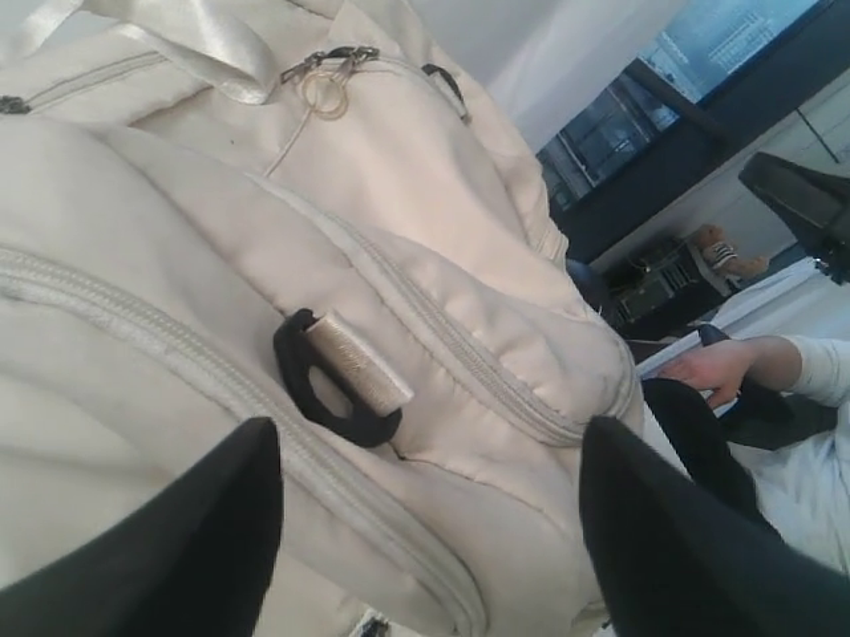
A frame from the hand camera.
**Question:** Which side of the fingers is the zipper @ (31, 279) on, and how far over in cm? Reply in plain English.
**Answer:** To be in line with the zipper @ (31, 279), the fingertips should slide 9.2cm left.

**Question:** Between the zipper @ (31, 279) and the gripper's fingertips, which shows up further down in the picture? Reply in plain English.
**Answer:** The gripper's fingertips are further down in the picture.

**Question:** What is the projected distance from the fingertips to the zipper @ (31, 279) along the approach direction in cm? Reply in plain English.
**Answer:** Looking down the gripper's axis, the fingertips are behind the zipper @ (31, 279) by 4.2cm.

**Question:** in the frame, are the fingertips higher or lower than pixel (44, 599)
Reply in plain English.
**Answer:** The fingertips are higher in the frame.

